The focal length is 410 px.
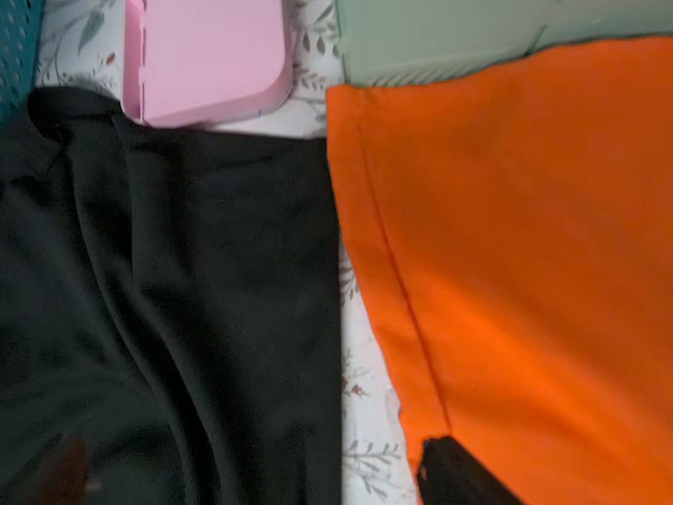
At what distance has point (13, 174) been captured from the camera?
0.751 feet

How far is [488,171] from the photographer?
0.209 meters

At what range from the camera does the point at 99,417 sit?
0.688 ft

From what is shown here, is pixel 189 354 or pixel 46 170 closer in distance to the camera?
pixel 189 354

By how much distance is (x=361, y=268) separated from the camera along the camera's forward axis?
8.33 inches

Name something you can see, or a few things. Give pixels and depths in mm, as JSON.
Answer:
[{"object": "orange cloth", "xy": [607, 275], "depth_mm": 199}]

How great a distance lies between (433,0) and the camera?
16.0 cm

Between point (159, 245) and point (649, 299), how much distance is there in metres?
0.221

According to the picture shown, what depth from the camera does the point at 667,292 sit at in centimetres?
19.7

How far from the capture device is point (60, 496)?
2.97 inches

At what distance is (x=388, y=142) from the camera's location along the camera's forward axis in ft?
0.712

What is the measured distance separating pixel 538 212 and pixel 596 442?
0.089 metres

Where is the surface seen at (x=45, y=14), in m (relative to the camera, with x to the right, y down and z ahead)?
(-0.217, -0.166, 0.262)

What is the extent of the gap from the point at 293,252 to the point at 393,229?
52 millimetres

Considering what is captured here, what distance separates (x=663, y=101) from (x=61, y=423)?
0.323 m

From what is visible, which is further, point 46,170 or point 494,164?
point 46,170

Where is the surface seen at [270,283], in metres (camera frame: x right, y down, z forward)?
(-0.037, 0.015, 0.219)
